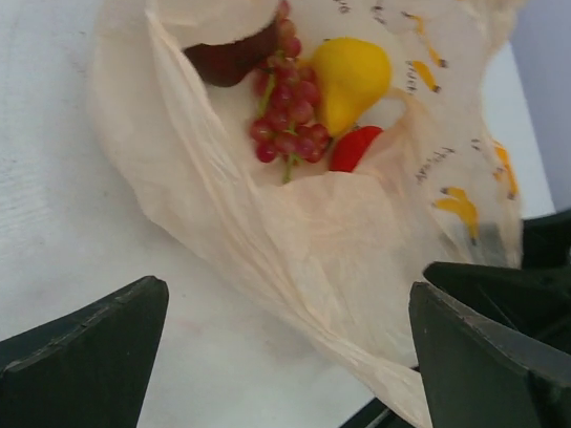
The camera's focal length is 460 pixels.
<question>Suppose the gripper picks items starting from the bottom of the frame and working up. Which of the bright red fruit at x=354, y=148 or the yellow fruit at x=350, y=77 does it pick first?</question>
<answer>the bright red fruit</answer>
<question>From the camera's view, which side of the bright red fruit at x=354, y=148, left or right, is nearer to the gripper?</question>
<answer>left</answer>
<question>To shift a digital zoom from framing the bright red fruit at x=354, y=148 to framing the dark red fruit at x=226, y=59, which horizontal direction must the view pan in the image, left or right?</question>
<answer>left</answer>
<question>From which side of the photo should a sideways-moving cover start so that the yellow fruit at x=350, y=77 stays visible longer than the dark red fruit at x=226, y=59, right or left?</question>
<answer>left</answer>
